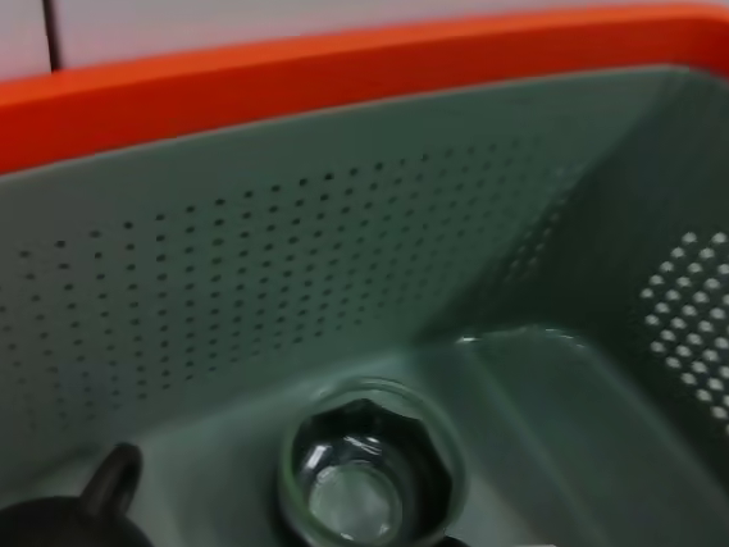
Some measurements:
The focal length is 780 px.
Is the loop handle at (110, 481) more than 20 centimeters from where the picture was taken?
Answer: Yes.
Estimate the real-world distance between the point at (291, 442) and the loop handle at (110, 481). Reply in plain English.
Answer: Close to 6.9 centimeters.
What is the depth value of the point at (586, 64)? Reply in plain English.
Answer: Close to 28.4 centimeters.
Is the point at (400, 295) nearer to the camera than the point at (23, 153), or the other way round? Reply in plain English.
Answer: The point at (23, 153).
